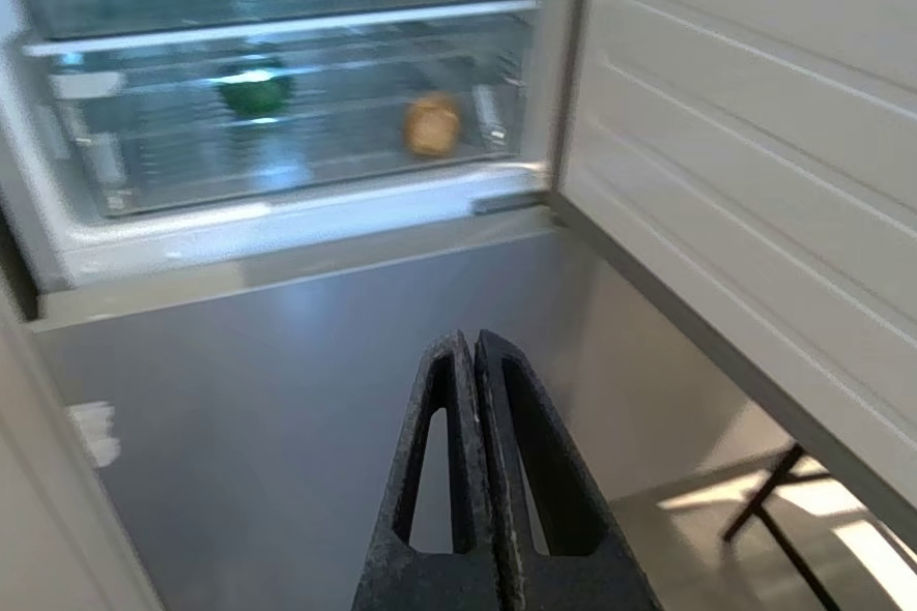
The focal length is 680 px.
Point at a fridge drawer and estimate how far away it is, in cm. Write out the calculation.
Location: (212, 118)
Endpoints: (65, 133), (523, 82)
Size in the image = √((523 − 65)² + (133 − 82)²) = 461 px
True size ≈ 46.8 cm
Distance from the camera = focal length × true size / size in the image = 680 × 46.8 / 461 = 69.0 cm
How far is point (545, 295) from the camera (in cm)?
81.5
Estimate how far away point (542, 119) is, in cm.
74.2
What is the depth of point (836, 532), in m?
1.359
